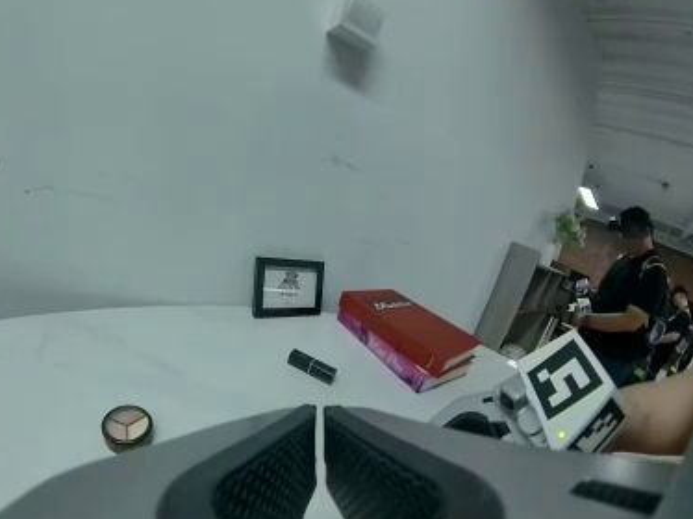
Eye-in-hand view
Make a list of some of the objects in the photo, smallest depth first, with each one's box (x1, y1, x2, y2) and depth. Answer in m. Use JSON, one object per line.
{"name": "round makeup compact", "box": [102, 406, 154, 452], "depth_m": 0.216}
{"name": "black lipstick tube", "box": [287, 348, 337, 386], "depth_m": 0.406}
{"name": "red book", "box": [339, 289, 480, 378], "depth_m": 0.457}

